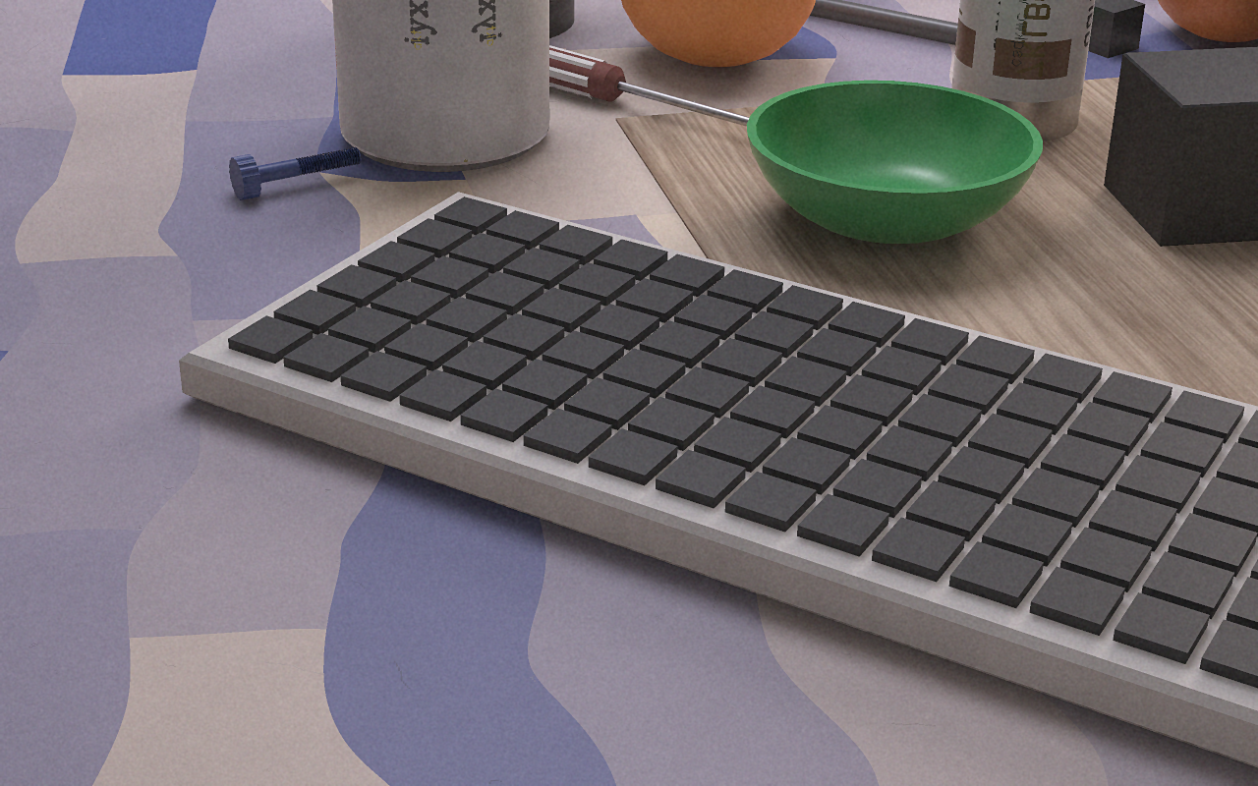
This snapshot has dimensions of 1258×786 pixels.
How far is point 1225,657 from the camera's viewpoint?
42.1 cm

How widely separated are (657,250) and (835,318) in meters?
0.07

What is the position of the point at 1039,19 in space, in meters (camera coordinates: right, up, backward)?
(0.141, 0.129, -0.688)

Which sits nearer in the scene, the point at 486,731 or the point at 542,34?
the point at 486,731

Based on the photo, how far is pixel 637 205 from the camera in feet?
2.16

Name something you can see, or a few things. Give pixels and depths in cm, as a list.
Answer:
- block (1115, 27): 78.4 cm
- bolt (256, 175): 65.1 cm

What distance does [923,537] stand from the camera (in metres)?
0.46

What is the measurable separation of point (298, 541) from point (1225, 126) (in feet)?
1.05

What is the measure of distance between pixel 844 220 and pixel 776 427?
13.1 centimetres

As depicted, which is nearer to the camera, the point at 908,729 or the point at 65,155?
the point at 908,729

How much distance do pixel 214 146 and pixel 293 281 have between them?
0.369ft

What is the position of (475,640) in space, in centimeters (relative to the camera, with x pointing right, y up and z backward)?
(-3.5, -5.6, -45.2)

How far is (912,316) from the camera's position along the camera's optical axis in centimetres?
56.1

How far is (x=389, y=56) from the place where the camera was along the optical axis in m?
0.66

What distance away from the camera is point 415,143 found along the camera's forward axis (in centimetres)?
67.3

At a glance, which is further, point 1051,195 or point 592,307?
point 1051,195

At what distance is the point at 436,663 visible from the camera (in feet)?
1.46

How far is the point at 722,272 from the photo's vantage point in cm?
58.0
